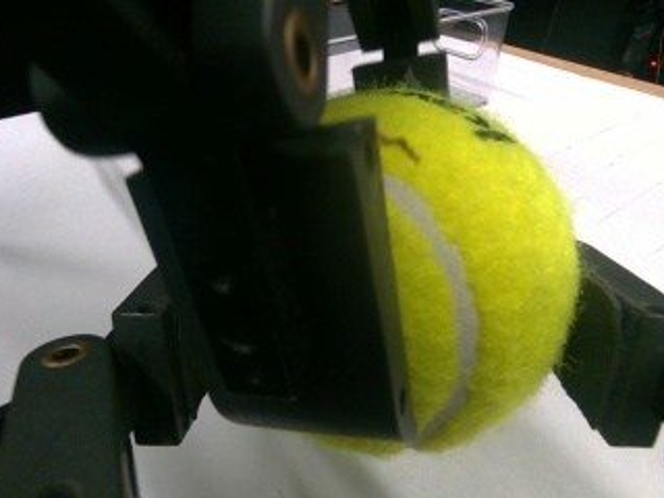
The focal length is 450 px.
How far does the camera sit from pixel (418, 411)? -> ~5.7 centimetres
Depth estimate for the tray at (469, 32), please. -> ~31.6 centimetres
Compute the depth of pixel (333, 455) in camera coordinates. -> ~13.7 centimetres
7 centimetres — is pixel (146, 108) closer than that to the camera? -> Yes
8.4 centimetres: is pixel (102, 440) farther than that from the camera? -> No
